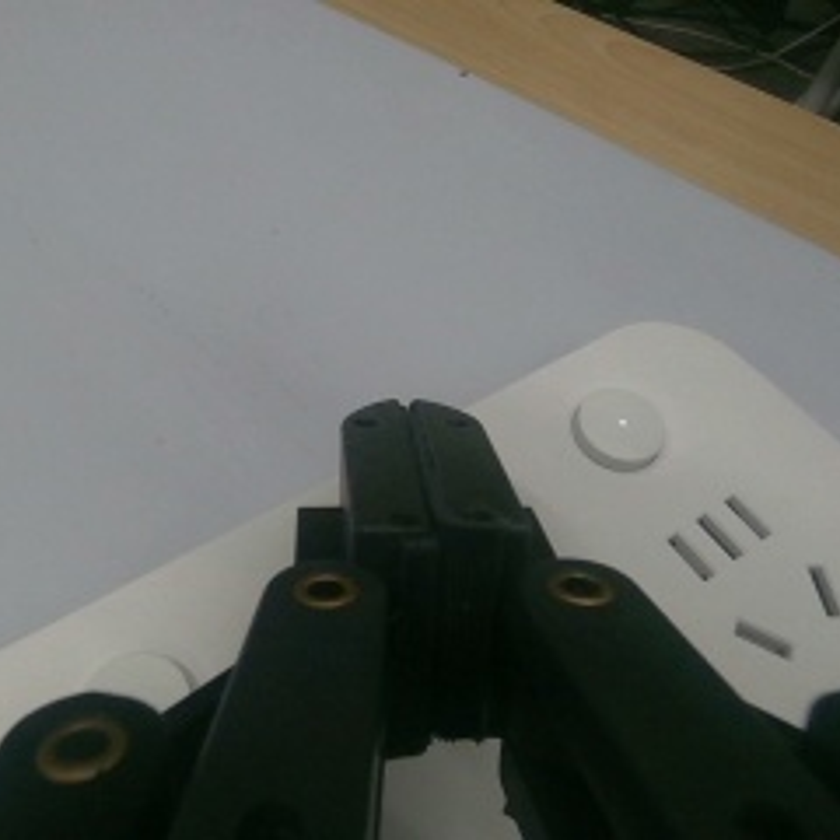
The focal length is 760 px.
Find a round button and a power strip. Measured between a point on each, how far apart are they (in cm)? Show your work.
Round button: at (621, 428), depth ~ 12.1 cm
Power strip: at (698, 526), depth ~ 11.5 cm
Gap in the image plane ~ 1.7 cm
Depth gap = 12.1 - 11.5 = 0.6 cm
Distance = sqrt(gap in the image plane**2 + depth gap**2) = sqrt(1.7**2 + 0.6**2) = 1.8 cm
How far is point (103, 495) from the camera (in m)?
0.142
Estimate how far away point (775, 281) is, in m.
0.188
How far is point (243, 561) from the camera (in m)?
0.092
